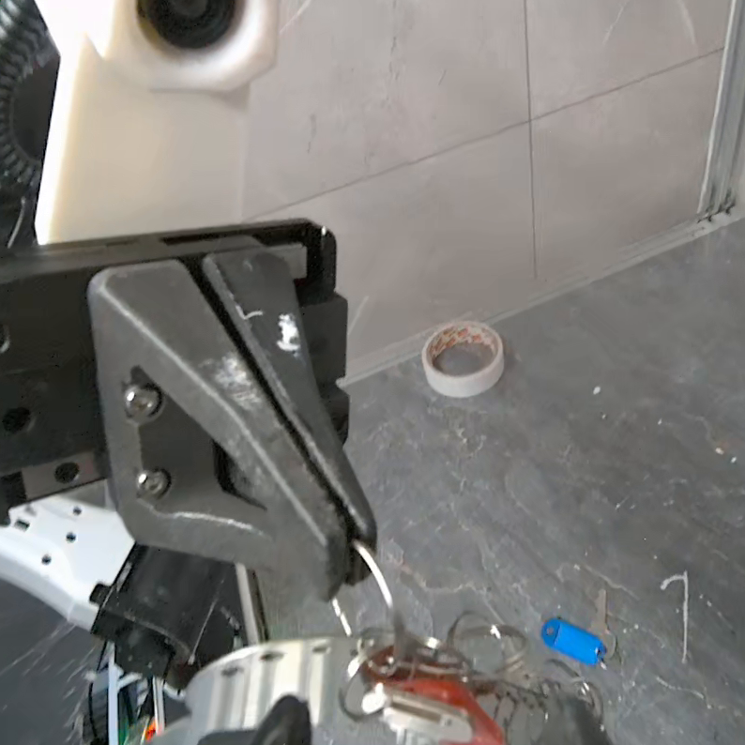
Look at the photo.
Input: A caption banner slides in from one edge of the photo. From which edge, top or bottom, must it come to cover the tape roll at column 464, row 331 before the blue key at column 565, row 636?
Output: Top
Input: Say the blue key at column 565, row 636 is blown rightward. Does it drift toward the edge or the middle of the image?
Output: The edge
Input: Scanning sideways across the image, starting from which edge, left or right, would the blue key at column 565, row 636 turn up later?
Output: Left
